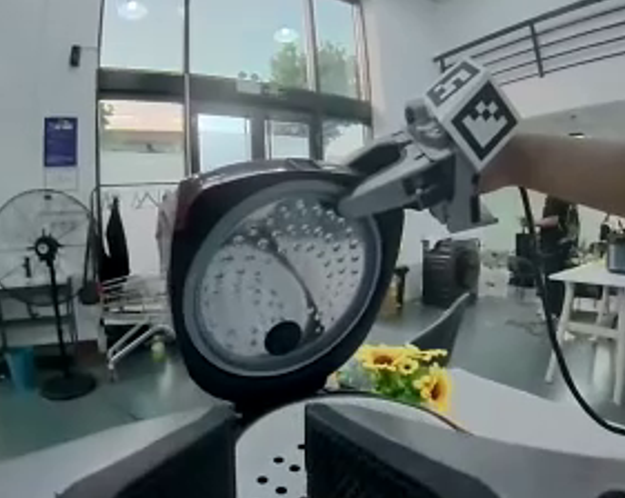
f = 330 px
nearest to cam (the spot at pixel (x=566, y=112)|the spot at pixel (x=30, y=352))	The spot at pixel (x=30, y=352)
camera proximity the spot at pixel (x=236, y=105) vs the spot at pixel (x=348, y=187)	The spot at pixel (x=348, y=187)
the spot at pixel (x=7, y=116) depth value	2.08 m
depth to the spot at pixel (x=132, y=92)	2.87 m
